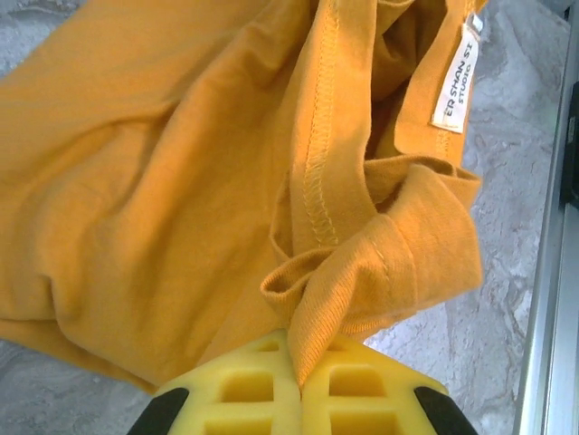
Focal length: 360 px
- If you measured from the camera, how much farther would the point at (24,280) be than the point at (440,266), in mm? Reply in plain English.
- With the point at (440,266) set to zero depth, the point at (24,280) sits at 78 millimetres.
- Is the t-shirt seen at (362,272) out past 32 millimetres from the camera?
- yes
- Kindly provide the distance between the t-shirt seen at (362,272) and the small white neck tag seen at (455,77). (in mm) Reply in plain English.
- Taking depth into account, the t-shirt seen at (362,272) and the small white neck tag seen at (455,77) are 112 millimetres apart.
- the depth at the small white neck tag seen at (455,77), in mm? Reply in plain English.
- From the look of it, the small white neck tag seen at (455,77) is 144 millimetres from the camera.
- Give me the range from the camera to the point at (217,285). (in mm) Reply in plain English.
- Looking through the camera, the point at (217,285) is about 182 millimetres away.
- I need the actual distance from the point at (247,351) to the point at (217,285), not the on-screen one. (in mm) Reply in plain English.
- The distance from the point at (247,351) to the point at (217,285) is 109 millimetres.
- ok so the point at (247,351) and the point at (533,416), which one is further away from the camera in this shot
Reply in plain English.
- Checking the point at (247,351) against the point at (533,416), the farther from the camera turns out to be the point at (533,416).
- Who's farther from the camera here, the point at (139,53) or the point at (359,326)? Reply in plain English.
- Of the point at (139,53) and the point at (359,326), the one sitting further away is the point at (139,53).
